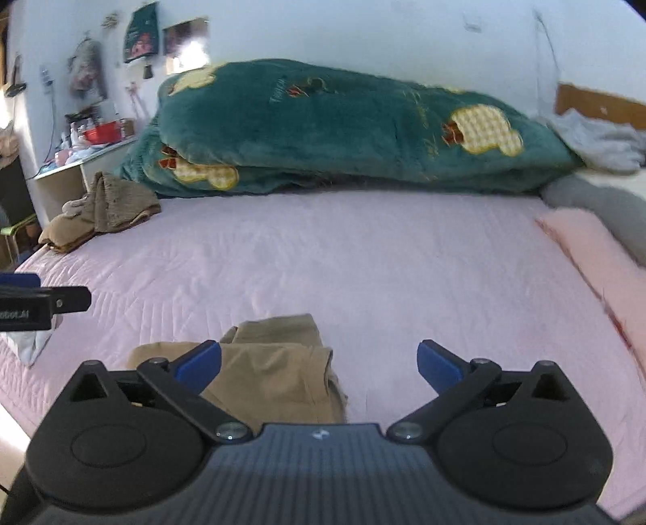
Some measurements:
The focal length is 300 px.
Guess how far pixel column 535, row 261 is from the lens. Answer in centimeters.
51.3 centimeters.
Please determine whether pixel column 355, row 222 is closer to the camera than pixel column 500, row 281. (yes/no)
No.
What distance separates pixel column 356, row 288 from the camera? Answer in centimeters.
46.9 centimeters.
